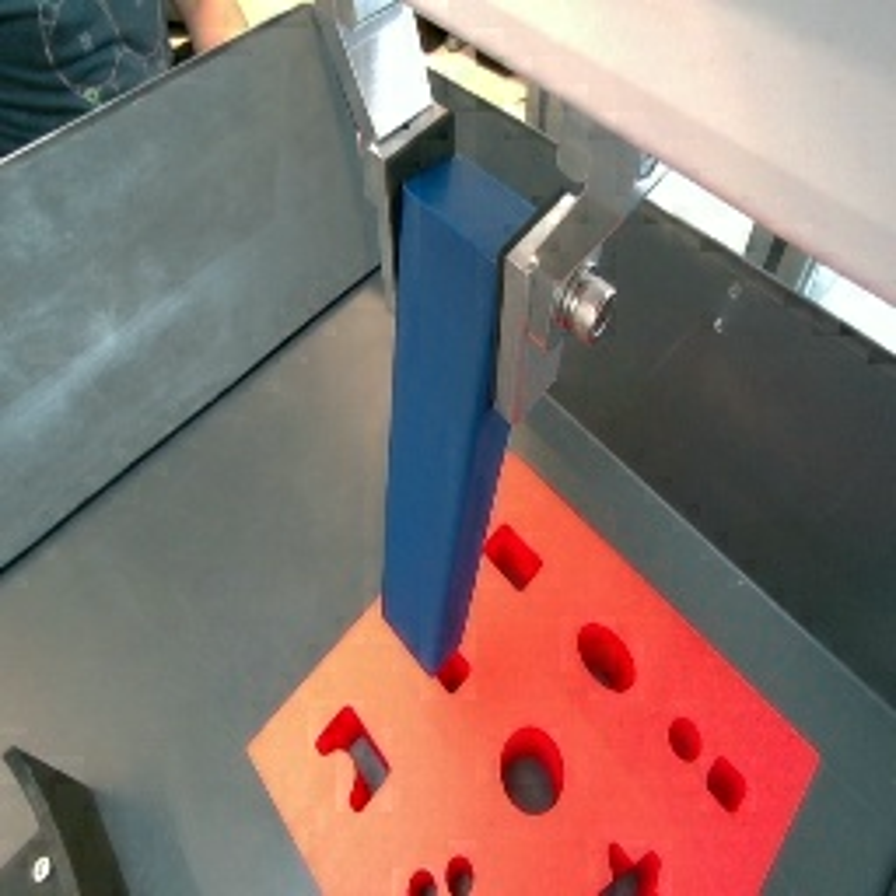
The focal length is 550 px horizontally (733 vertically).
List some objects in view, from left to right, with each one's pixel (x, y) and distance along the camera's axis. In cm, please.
- black metal bracket: [68, 855], 29.2 cm
- red board with holes: [582, 736], 31.0 cm

